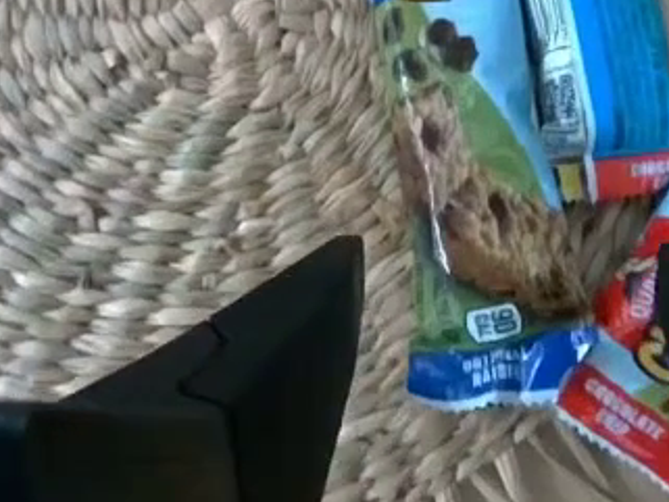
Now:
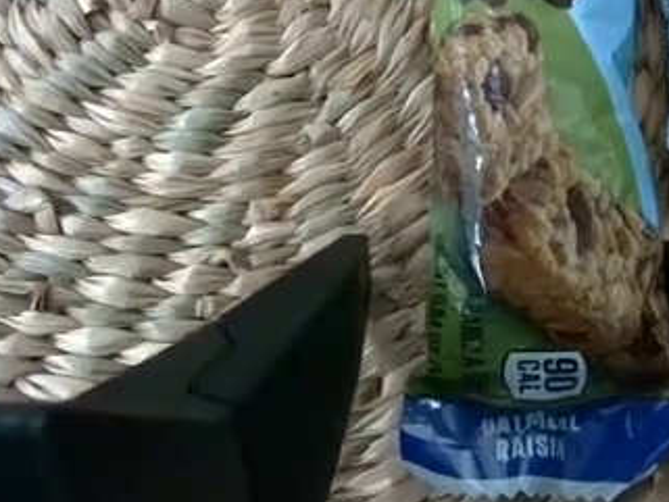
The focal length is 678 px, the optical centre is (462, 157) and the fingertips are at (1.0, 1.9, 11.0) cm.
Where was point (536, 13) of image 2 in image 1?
[449, 79]
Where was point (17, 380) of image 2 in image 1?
[71, 338]
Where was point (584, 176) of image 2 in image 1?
[500, 185]
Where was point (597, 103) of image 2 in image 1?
[500, 133]
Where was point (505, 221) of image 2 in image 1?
[448, 224]
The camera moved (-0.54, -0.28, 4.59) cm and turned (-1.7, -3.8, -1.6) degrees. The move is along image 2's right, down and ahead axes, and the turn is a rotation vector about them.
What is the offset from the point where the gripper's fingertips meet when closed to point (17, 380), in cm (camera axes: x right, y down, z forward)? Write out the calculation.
In image 1: (71, 338)
Lens distortion: small
Corrected for the turn = (71, 338) rotated by (1.7, 3.8, 1.6) degrees = (127, 301)
Parallax in x = 127 - 17 = 110 px
Pixels from centre = 127 - 462 = -335 px
Depth = (focal length · move right - pixels from centre · move ahead) / parallax = (678 · (-0.54) - (-335) · 4.59) / 110 = (-366.12 - (-1537.65)) / 110 = 1171.53 / 110 = 10.7 cm
Right of the camera = (x - centre x) · depth / focal length = (17 - 462) · 10.7 / 678 = -7.0 cm
Down from the camera = (y - centre y) · depth / focal length = (380 - 157) · 10.7 / 678 = 3.5 cm
From the fingertips = (right, down, depth) - fingertips = (-7.0, 3.5, 10.7) - (1.0, 1.9, 11.0) = (-8.0, 1.6, -0.3) cm
Between the fingers? no
